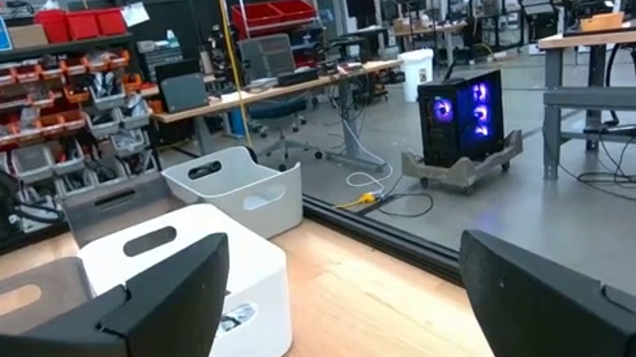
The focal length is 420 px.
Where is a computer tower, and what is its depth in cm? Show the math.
Pixel: (460, 102)
Edges: (458, 78), (465, 157)
Span in the image = sqrt((465 - 458)**2 + (157 - 78)**2) = 79 px
Real span ~ 47.1 cm
Depth = focal length * real span / span in the image = 420 * 47.1 / 79 = 250.4 cm
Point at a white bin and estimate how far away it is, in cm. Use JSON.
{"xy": [254, 192], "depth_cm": 51.8}
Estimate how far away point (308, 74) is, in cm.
284.9
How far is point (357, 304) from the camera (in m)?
0.399
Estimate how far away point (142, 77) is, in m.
2.263
